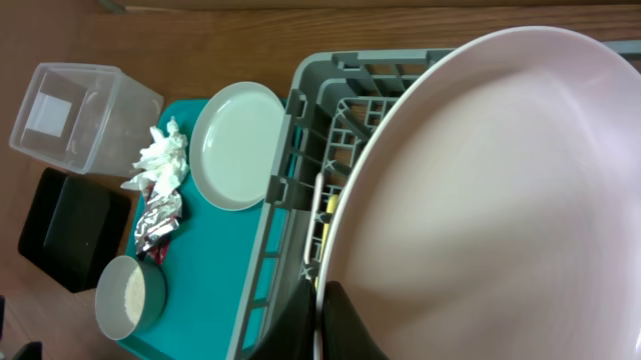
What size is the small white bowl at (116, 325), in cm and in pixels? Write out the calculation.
True span: about 11.6 cm
Edge pixels: (130, 257), (130, 333)
Span in the image = 333 - 257 = 76 px
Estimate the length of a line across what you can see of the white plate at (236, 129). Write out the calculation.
True span: about 18.8 cm
Edge pixels: (218, 207), (247, 82)
Span in the image = sqrt((247 - 218)^2 + (207 - 82)^2) = 128 px
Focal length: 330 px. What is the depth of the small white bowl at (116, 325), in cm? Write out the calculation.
Depth = focal length * true span / span in the image = 330 * 11.6 / 76 = 50.4 cm
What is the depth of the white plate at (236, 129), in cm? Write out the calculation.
Depth = focal length * true span / span in the image = 330 * 18.8 / 128 = 48.5 cm
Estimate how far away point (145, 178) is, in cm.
52.4
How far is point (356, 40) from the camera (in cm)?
44.4
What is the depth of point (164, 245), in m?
0.524
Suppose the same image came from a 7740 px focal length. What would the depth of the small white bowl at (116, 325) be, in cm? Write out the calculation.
Depth = focal length * true span / span in the image = 7740 * 11.6 / 76 = 1181.4 cm
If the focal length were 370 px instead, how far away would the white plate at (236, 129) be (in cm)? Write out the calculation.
Depth = focal length * true span / span in the image = 370 * 18.8 / 128 = 54.3 cm
